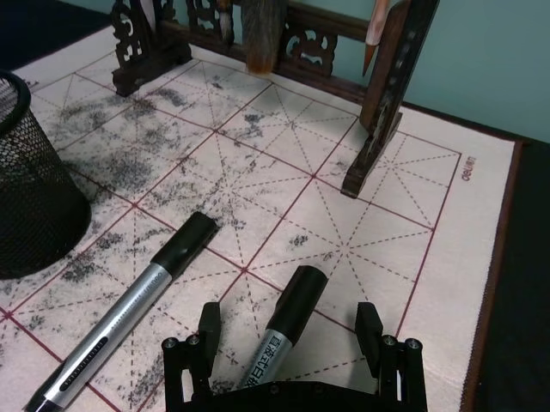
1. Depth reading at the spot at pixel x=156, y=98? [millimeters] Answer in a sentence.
It's about 344 millimeters away.
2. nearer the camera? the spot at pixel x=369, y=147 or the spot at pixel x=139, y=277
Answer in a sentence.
The spot at pixel x=139, y=277 is closer to the camera.
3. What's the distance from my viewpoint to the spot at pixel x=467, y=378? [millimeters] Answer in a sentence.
I'd estimate 183 millimeters.
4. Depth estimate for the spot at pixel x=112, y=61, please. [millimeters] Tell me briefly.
388 millimeters, roughly.
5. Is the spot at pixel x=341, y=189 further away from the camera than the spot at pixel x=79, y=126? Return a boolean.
False
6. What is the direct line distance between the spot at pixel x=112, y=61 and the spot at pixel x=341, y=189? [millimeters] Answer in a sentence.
I'd say 309 millimeters.
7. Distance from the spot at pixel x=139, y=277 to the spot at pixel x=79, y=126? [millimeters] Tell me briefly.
~189 millimeters
